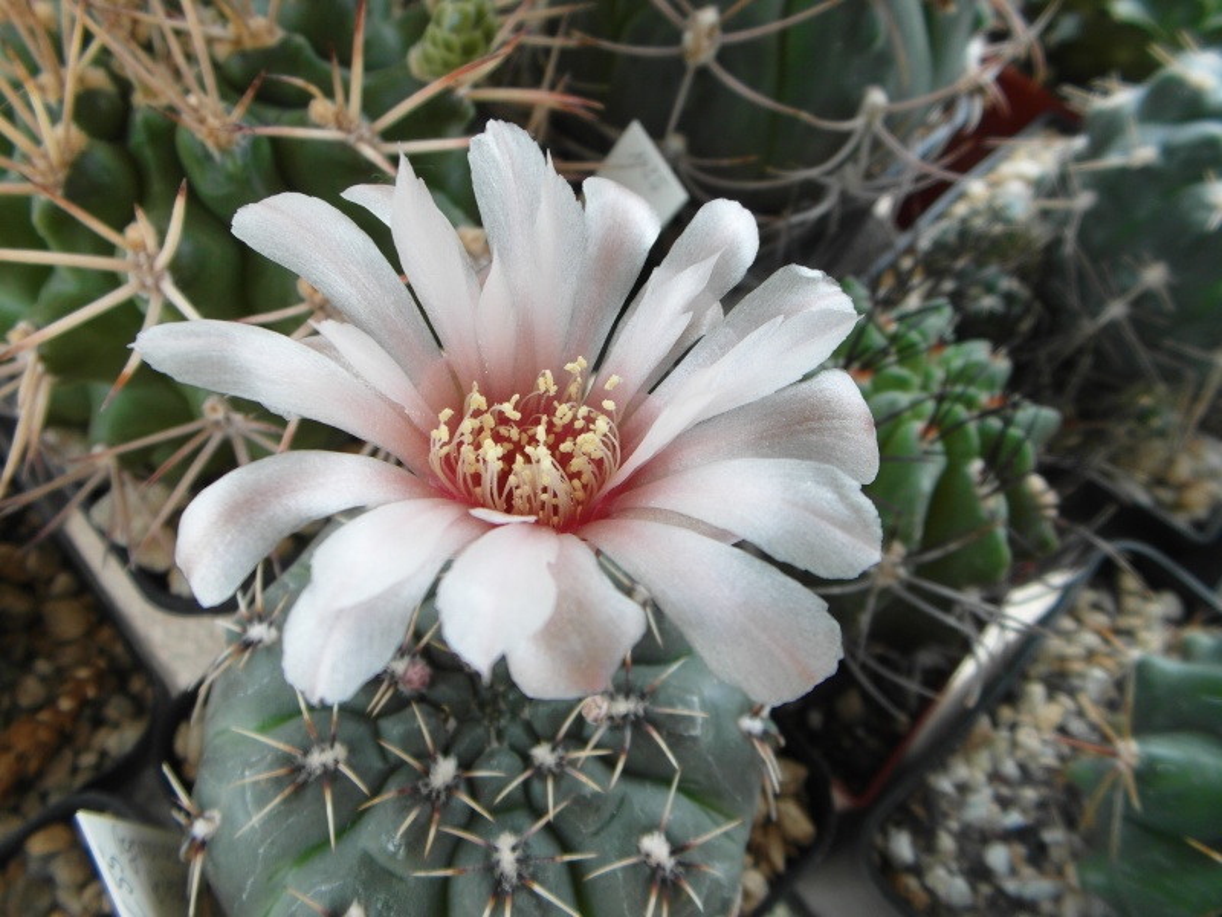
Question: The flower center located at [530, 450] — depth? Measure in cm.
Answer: 12.6 cm.

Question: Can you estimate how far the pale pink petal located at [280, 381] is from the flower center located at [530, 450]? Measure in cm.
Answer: 2.3 cm.

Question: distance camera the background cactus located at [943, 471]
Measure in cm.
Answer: 17.8 cm.

